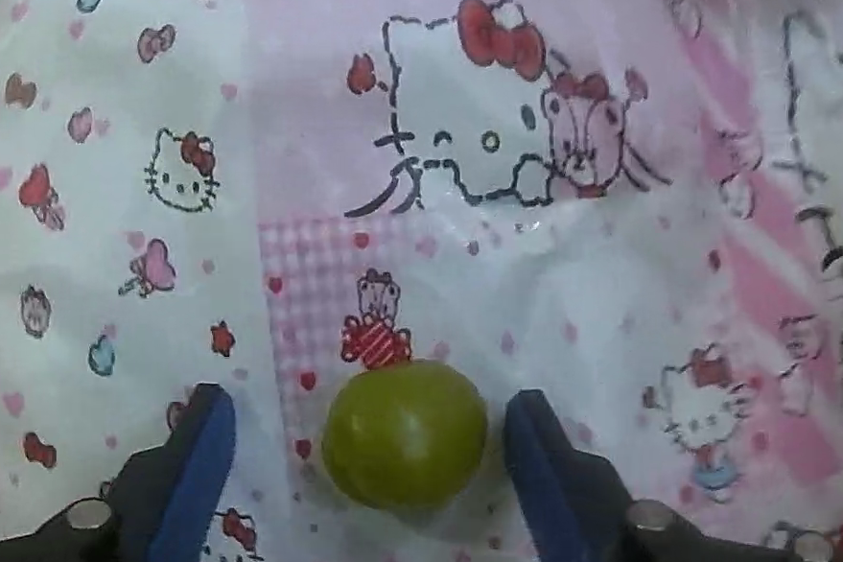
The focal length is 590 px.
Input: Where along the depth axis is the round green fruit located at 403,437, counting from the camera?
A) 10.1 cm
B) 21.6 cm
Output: A
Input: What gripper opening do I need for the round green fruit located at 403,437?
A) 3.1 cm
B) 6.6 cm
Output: A
